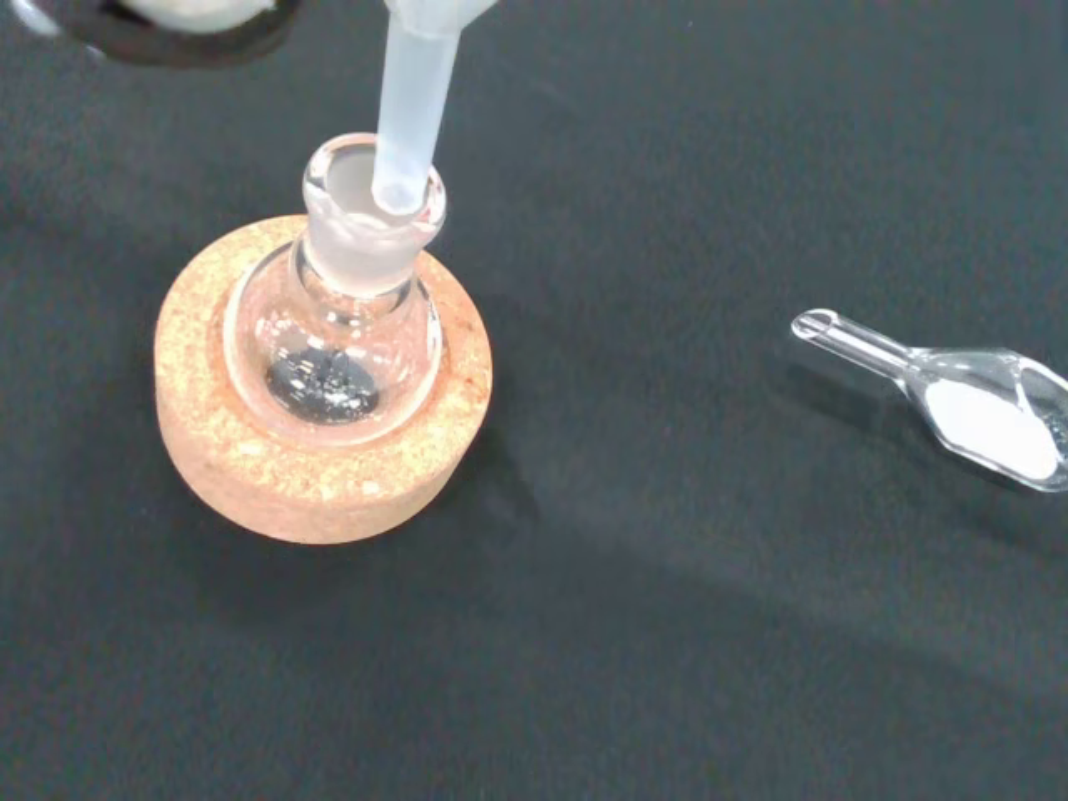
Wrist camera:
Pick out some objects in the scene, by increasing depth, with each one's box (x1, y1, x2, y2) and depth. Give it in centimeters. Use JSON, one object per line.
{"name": "clear glass flask", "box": [224, 134, 446, 447], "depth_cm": 22.2}
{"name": "clear glass weighing funnel", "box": [791, 309, 1068, 492], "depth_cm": 32.7}

